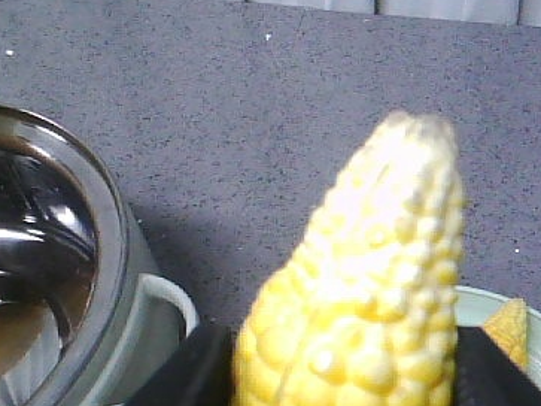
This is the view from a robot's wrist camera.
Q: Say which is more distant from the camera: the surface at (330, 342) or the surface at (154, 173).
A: The surface at (154, 173)
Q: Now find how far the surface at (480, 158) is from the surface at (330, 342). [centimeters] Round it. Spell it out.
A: Forty-seven centimetres
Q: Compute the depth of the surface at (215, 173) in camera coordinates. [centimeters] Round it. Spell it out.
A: Fifty-six centimetres
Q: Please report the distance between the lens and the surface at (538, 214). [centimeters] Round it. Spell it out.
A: Fifty-one centimetres
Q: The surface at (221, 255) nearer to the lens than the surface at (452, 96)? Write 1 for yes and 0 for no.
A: 1
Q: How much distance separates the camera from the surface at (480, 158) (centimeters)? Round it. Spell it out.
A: Fifty-five centimetres
